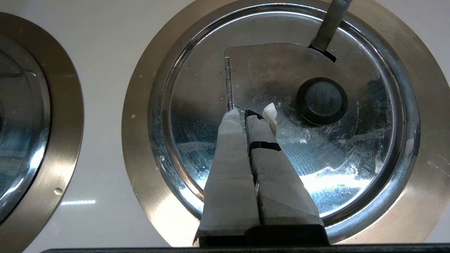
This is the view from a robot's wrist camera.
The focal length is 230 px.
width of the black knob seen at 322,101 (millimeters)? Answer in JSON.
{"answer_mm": 41}
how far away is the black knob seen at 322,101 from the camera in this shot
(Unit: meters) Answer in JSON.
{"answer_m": 0.187}
